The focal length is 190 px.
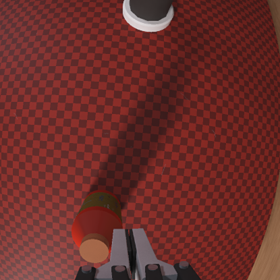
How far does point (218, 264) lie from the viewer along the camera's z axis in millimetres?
327

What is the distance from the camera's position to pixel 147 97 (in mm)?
304

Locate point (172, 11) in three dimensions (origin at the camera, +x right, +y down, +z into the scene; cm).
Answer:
(6.2, -22.7, 28.9)

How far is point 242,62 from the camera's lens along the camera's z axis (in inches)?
12.95

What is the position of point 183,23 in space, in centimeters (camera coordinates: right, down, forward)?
(8.4, -21.7, 31.3)

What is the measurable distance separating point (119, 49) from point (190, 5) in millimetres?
182

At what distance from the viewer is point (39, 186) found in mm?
281

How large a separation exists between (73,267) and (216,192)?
0.300m

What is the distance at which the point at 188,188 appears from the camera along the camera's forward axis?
31.4 cm

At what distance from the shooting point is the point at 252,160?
332 mm

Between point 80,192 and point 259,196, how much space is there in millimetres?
348

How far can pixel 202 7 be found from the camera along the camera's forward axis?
31.9 centimetres

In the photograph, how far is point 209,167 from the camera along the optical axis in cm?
31.9

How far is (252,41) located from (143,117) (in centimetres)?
30.3

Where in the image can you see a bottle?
[96, 225]
